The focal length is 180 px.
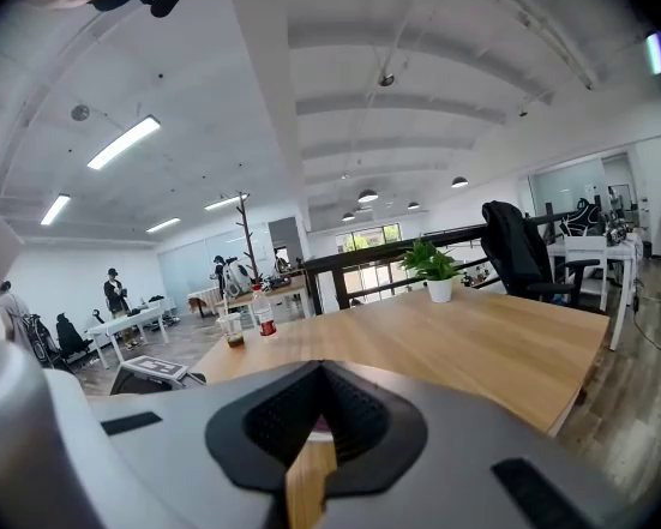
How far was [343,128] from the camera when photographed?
332.7 centimetres

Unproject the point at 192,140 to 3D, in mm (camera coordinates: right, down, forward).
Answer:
(-2490, -2317, 2502)

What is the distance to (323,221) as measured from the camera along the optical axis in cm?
601.4

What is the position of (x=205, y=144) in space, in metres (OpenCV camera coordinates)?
(-2.356, -2.347, 2.740)

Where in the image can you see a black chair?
[521,248]

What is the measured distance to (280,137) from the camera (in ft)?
4.437

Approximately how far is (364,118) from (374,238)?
11.985 ft

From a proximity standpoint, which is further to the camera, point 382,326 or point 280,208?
point 280,208

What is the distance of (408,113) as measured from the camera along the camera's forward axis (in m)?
2.971

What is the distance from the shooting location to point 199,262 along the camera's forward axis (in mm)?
4732

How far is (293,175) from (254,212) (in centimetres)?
324.7

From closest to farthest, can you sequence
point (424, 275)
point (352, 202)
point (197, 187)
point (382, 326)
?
1. point (382, 326)
2. point (424, 275)
3. point (197, 187)
4. point (352, 202)

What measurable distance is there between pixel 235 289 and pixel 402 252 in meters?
1.740

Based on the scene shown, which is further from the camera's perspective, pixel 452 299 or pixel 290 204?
pixel 290 204

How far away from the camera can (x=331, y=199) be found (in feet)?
19.096

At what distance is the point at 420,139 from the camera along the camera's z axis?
389.9 cm

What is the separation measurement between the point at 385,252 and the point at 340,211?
17.440 feet

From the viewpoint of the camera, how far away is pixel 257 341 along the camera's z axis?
63.0 centimetres
